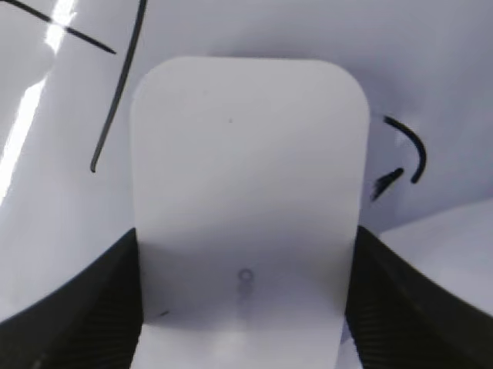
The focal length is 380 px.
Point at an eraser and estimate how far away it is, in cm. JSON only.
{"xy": [246, 169], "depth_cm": 10.1}
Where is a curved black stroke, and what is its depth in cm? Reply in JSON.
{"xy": [421, 152], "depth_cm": 14.2}
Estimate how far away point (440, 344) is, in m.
0.063
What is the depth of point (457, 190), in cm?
14.4
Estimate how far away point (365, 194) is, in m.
0.152
